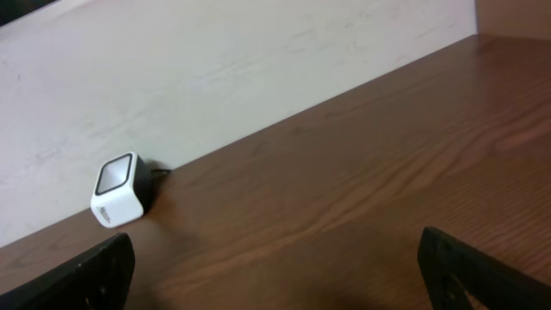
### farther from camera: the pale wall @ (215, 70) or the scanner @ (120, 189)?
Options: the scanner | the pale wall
the pale wall

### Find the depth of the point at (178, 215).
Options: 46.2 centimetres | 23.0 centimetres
46.2 centimetres

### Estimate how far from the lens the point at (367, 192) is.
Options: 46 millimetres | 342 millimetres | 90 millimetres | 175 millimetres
342 millimetres

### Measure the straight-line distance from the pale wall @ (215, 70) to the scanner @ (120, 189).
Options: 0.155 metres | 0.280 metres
0.280 metres

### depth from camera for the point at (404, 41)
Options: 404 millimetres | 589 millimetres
589 millimetres

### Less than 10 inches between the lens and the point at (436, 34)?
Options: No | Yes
No

